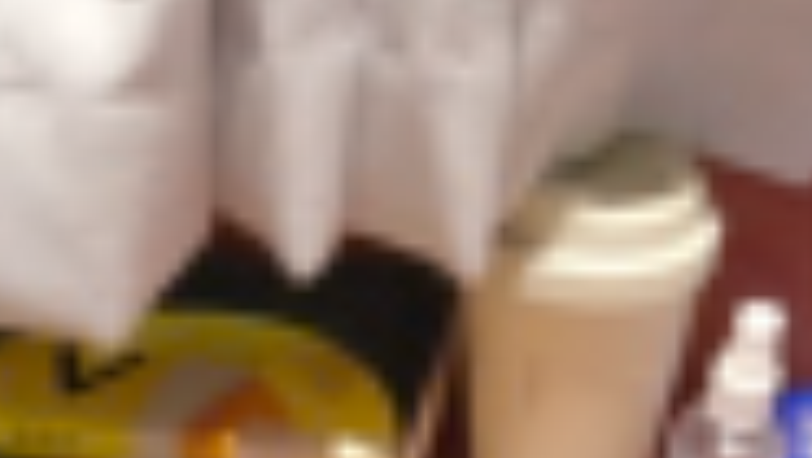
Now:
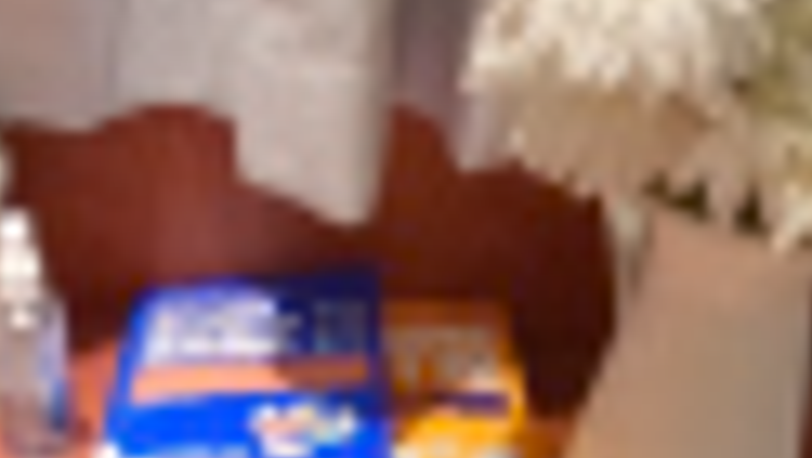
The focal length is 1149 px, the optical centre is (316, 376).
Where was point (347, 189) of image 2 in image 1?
out of view
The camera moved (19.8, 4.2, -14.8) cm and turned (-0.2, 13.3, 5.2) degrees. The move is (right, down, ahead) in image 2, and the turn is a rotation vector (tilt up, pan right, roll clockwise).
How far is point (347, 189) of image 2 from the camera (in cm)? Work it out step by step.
In image 1: out of view, so can't triangulate
Depth by eye ≈ 47.4 cm
